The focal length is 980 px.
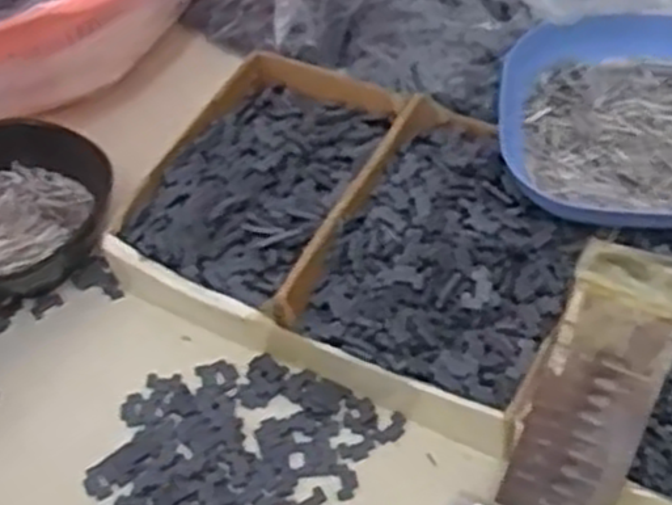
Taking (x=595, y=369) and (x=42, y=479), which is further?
(x=42, y=479)

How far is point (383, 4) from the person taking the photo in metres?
0.60

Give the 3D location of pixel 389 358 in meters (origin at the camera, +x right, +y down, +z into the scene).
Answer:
(0.026, 0.051, 0.467)

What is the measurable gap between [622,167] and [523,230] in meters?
0.06

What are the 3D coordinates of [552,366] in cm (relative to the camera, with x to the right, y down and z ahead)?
(9.6, 5.1, 43.1)

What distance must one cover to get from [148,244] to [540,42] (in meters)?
0.24

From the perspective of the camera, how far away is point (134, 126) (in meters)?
0.65

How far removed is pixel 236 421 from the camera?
49.5cm

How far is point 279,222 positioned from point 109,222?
0.299ft

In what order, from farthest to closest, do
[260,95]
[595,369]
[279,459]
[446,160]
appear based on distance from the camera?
[260,95] > [446,160] > [279,459] > [595,369]

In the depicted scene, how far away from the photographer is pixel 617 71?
0.55 meters

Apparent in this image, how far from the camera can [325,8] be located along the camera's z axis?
62.2 centimetres

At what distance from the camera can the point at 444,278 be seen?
49.4 centimetres

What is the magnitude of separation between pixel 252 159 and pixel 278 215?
0.140ft

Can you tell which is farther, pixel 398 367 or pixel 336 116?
pixel 336 116

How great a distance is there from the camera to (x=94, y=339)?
544mm

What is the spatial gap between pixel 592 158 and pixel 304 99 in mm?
178

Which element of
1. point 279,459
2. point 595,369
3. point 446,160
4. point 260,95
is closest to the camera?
point 595,369

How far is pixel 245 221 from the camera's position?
542 millimetres

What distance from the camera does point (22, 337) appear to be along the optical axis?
546mm

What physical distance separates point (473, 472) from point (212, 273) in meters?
0.17

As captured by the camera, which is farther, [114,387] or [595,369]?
[114,387]

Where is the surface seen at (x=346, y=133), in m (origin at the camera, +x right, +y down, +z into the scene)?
(0.006, -0.070, 0.575)
